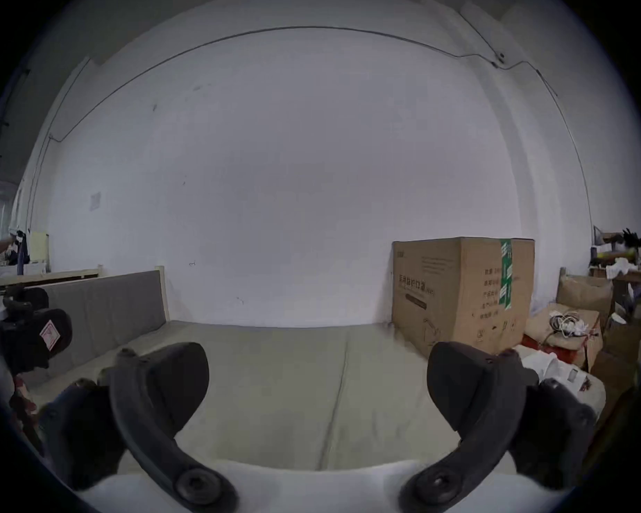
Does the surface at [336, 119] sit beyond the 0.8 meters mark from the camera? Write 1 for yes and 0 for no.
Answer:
1
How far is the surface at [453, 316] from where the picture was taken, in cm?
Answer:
55.2
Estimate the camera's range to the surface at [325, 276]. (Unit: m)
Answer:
1.113
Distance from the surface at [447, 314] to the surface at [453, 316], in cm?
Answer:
3.0
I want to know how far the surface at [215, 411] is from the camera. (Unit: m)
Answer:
0.389
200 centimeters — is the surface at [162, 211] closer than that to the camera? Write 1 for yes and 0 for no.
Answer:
1
